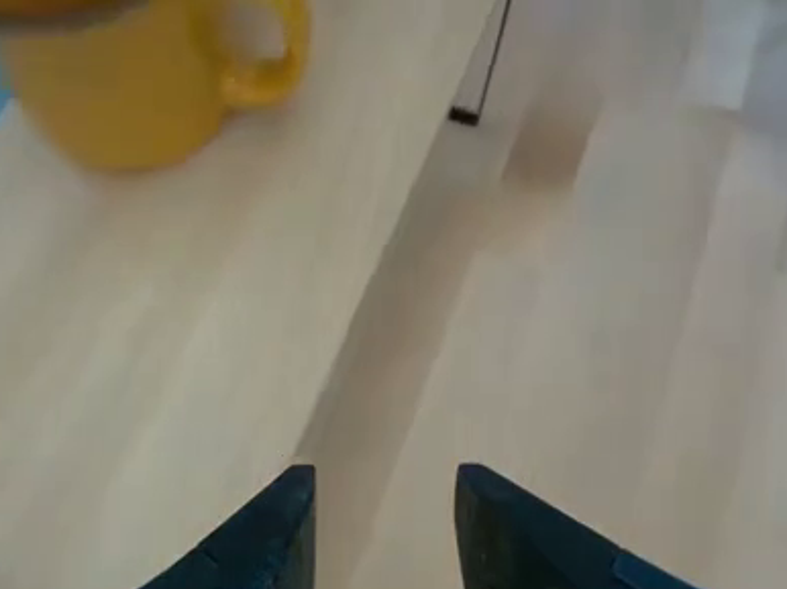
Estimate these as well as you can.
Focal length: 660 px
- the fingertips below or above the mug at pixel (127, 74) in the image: below
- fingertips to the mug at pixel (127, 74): 208 mm
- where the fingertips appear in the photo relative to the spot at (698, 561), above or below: above
